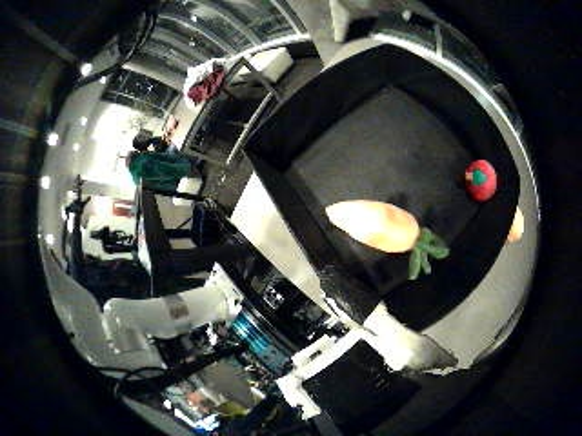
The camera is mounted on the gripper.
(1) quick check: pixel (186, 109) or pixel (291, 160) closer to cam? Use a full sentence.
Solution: Between pixel (186, 109) and pixel (291, 160), the one closer to the camera is pixel (291, 160).
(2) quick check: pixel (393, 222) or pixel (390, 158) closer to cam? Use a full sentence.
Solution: Between pixel (393, 222) and pixel (390, 158), the one closer to the camera is pixel (393, 222).
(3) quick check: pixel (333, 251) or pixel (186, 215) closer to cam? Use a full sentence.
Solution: Between pixel (333, 251) and pixel (186, 215), the one closer to the camera is pixel (333, 251).
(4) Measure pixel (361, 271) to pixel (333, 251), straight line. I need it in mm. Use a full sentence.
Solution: In the real scene, pixel (361, 271) and pixel (333, 251) are separated by 69mm, point to point.
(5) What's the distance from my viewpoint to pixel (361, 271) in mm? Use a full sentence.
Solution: The z-distance from the camera to pixel (361, 271) is 235mm.
